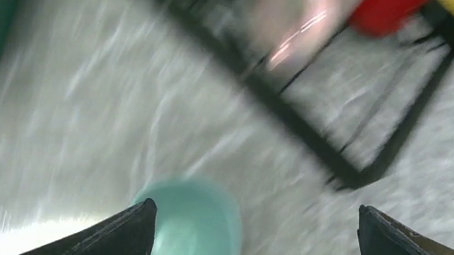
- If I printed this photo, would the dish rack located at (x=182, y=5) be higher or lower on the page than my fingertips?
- The dish rack located at (x=182, y=5) is higher in the photo.
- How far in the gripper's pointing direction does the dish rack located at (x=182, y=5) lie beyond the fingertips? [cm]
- Estimated 22.9 centimetres.
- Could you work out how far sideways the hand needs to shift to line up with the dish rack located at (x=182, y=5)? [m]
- My estimate is 0.074 metres left.
